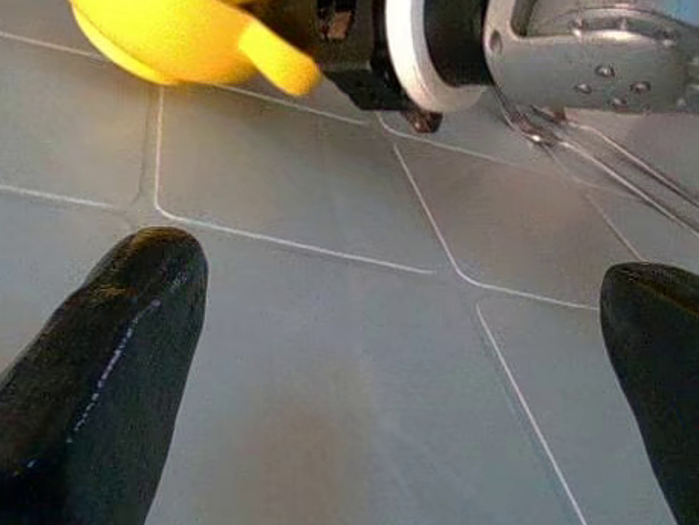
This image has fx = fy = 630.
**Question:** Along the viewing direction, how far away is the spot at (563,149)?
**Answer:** 0.354 meters.

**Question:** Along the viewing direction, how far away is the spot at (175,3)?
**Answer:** 0.204 meters.

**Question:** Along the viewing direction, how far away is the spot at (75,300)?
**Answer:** 0.075 meters.

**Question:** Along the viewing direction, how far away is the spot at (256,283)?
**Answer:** 0.195 meters.

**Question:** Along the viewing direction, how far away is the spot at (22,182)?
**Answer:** 0.200 meters.

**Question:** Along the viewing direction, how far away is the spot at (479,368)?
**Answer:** 0.195 meters.

